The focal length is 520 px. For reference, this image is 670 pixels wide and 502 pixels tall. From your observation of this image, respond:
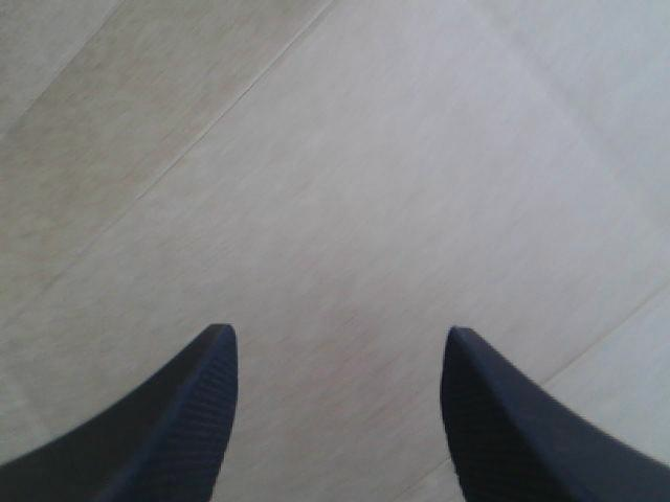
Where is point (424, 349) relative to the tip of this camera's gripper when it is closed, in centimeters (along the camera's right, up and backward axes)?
(4.3, -2.8, -13.1)

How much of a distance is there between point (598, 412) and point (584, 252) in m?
0.075

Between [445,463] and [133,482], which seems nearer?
[133,482]

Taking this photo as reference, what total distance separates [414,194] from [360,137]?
41 millimetres

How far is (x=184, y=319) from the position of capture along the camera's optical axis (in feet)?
0.872

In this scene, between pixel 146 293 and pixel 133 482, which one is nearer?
pixel 133 482

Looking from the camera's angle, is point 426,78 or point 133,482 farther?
point 426,78

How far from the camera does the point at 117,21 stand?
297mm

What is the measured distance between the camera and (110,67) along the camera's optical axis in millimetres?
293

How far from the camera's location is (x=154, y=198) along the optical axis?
0.278 m

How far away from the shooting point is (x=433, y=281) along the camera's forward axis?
258 millimetres

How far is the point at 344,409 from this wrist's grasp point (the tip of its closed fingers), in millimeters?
142

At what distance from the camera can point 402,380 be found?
252 millimetres

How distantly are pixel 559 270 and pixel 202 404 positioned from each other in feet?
0.682

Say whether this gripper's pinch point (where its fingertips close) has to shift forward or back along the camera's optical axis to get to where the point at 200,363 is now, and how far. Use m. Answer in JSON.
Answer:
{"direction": "back", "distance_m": 0.025}

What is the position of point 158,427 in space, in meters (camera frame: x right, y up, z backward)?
(-0.026, -0.030, -0.077)

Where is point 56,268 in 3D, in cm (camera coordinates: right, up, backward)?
(-14.7, -2.2, -27.6)

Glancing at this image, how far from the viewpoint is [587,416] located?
24.3cm

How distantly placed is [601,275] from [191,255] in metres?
0.205

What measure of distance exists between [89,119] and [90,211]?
0.172ft

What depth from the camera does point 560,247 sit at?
0.837 ft

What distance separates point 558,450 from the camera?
7.3cm

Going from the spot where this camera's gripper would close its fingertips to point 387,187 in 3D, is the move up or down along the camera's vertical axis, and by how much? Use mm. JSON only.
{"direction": "up", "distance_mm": 52}

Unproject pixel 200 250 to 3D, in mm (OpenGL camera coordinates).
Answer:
(-70, -12, -271)

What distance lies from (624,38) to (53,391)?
343 millimetres
